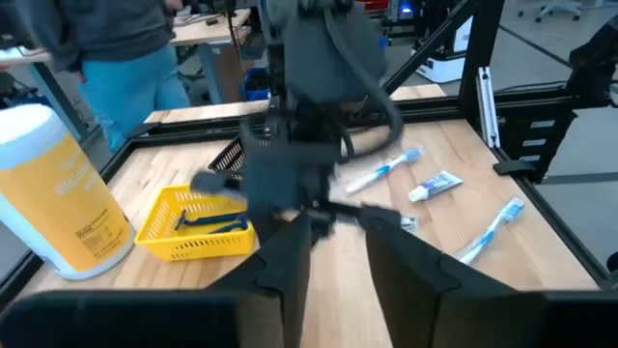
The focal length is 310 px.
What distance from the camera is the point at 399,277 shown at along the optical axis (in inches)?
3.01

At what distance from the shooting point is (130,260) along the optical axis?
1.450 ft

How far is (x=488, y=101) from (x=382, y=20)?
3.681m

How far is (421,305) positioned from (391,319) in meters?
0.022

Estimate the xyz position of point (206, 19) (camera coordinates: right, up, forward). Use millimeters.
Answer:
(-712, 1061, 2098)

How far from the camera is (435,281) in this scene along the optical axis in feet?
0.202

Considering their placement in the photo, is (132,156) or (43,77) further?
(43,77)

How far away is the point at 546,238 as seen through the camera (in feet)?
1.304

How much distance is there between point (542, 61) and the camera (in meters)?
2.844

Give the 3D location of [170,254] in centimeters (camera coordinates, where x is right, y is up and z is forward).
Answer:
(-18.9, -10.4, 41.7)

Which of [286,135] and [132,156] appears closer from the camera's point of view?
[286,135]

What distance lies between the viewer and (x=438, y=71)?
2663 mm

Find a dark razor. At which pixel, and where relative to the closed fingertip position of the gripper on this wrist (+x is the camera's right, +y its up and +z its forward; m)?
(211,218), offset (-0.162, -0.045, 0.367)

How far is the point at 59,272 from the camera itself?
1.359 ft

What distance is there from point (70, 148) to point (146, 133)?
1.192 ft

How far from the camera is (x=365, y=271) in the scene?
390 mm

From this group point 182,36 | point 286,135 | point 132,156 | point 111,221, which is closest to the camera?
point 286,135

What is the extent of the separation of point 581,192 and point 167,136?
186.4 cm
